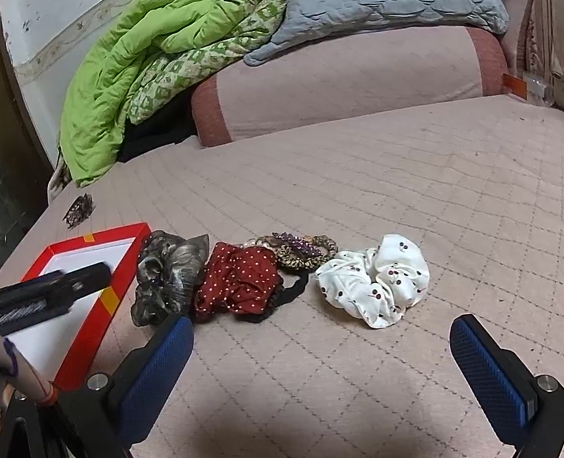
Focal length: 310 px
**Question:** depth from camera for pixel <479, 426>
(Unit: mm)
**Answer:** Looks like 135 millimetres.

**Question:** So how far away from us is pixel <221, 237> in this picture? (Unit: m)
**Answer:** Somewhere near 0.39 metres.

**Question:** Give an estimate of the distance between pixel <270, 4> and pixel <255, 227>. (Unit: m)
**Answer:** They're about 0.55 metres apart.

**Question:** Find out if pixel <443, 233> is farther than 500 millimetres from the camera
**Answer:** no

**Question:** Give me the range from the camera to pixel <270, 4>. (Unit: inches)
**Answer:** It's roughly 23 inches from the lens.

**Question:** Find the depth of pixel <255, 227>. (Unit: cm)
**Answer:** 39 centimetres.

